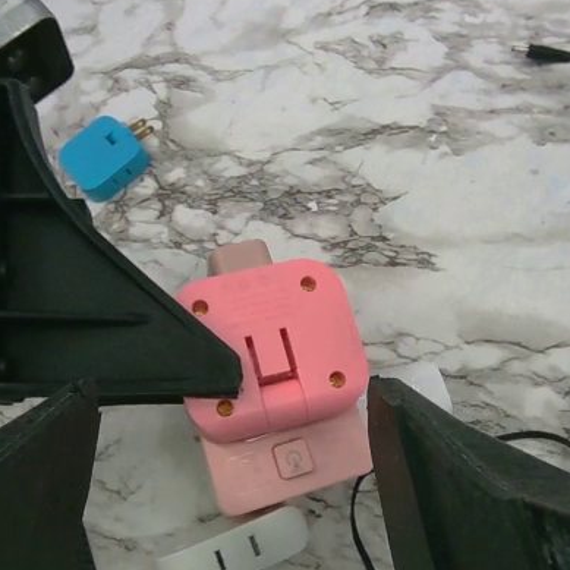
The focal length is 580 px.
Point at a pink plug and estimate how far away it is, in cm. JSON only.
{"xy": [290, 438], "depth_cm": 20.3}
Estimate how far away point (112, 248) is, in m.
0.18
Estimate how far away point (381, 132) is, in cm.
37.6
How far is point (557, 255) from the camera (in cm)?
30.2
